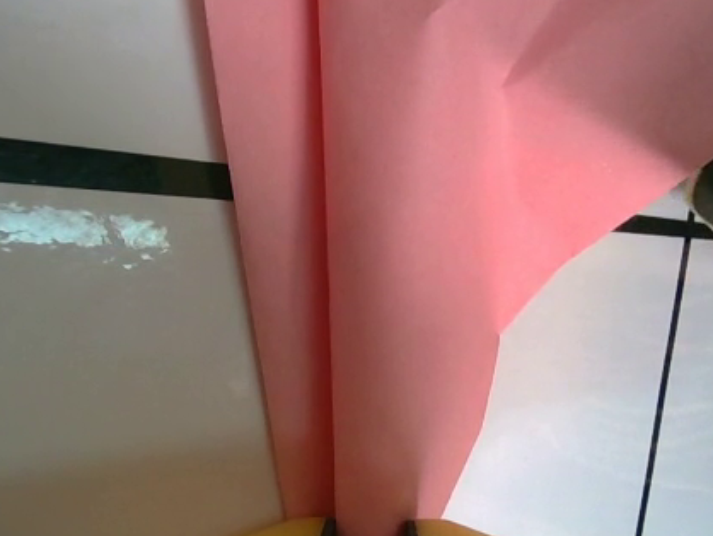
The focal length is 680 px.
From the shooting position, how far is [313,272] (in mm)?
81

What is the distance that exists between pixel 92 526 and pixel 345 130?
52 millimetres

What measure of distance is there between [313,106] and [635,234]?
0.09m

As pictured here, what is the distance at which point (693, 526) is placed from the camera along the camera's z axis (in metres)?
0.19

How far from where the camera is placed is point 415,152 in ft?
0.27

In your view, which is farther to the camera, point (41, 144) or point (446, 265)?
point (446, 265)

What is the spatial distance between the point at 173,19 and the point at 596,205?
7.0 cm

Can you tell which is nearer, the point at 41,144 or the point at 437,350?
the point at 41,144

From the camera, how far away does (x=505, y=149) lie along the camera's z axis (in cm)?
9.5

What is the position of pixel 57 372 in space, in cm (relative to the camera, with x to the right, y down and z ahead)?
(-3.0, 1.1, 6.7)

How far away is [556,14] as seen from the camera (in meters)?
0.09

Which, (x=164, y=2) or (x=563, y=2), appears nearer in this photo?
(x=164, y=2)

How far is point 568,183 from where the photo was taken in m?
0.10

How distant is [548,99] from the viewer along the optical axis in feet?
0.32

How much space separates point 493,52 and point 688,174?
0.04 m

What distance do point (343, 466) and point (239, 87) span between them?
48mm

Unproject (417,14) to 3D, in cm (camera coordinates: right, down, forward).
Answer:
(0.7, -2.8, 7.7)

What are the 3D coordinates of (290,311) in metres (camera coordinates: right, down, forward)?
(-0.008, 0.005, 0.081)

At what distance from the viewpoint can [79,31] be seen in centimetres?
6.4

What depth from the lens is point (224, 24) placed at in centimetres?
7.2

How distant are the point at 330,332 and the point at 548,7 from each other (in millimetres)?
52
